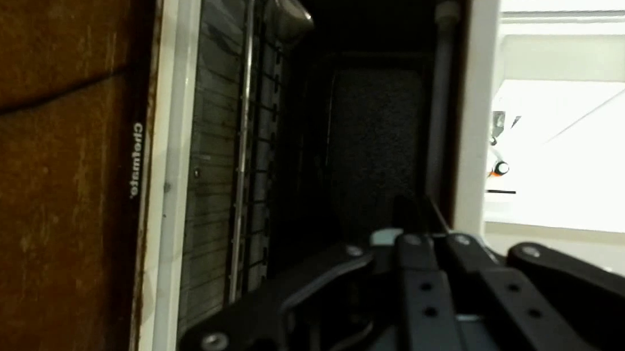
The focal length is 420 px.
range to the surface at (87, 169): 219 millimetres.
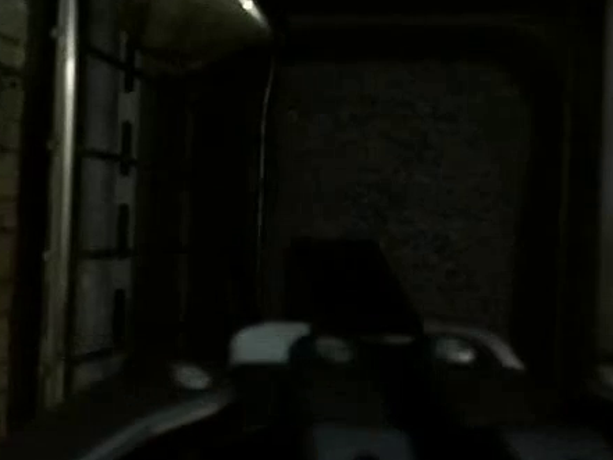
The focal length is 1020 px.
range to the surface at (349, 128): 370 millimetres.
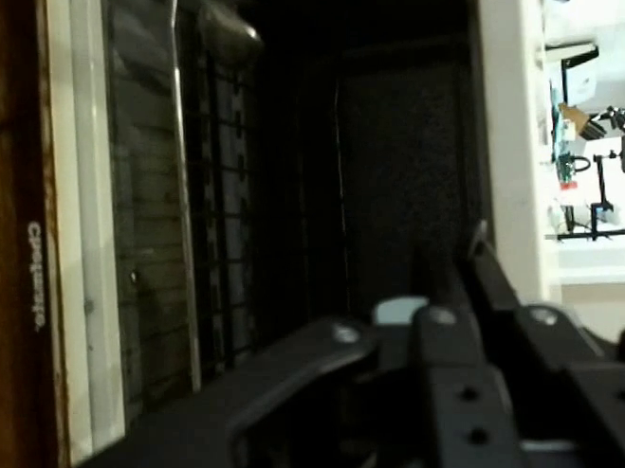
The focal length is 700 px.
range to the surface at (59, 433): 275 millimetres.
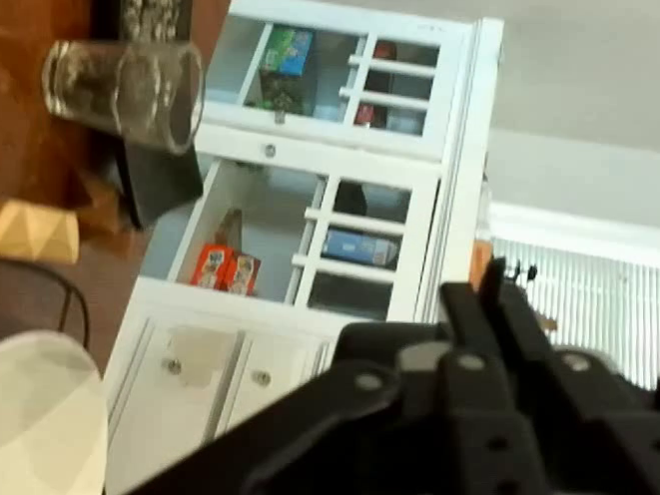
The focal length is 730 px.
range to the surface at (48, 474): 385 millimetres.
